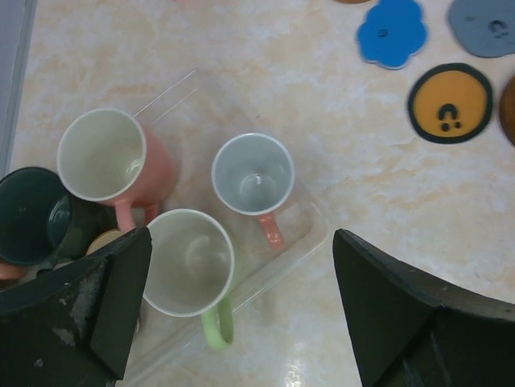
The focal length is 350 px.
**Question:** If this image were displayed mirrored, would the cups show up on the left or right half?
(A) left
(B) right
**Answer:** B

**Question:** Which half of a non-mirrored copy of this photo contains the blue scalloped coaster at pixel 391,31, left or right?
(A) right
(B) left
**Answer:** A

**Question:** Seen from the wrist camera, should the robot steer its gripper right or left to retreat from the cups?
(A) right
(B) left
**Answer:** A

